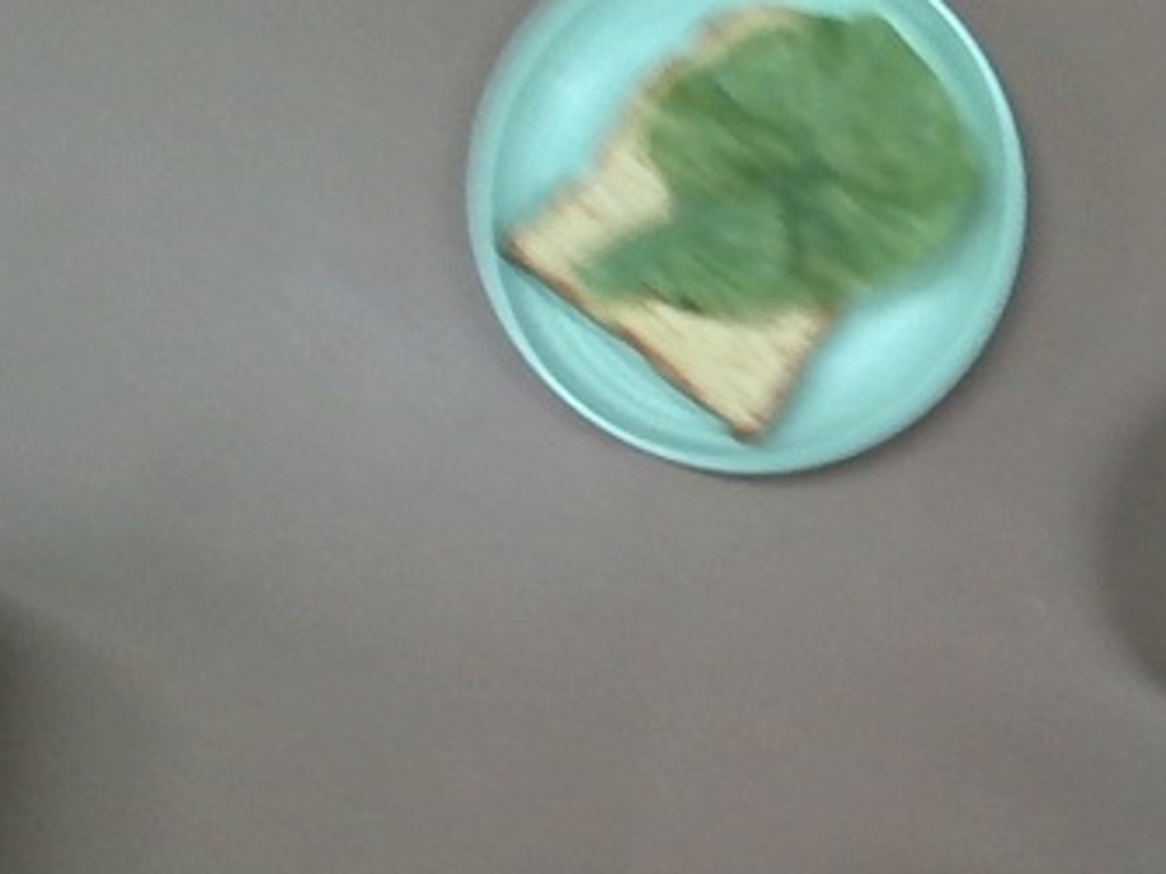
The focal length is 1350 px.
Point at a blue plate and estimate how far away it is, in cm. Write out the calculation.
Pixel: (635, 8)
Endpoints: (555, 388), (941, 1)
Apparent size = √((941 − 555)² + (388 − 1)²) = 547 px
Real size ≈ 20.0 cm
Depth = focal length × real size ÷ apparent size = 1350 × 20.0 ÷ 547 = 49.4 cm
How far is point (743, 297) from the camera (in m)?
0.476
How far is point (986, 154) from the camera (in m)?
0.495
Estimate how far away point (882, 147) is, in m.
0.485
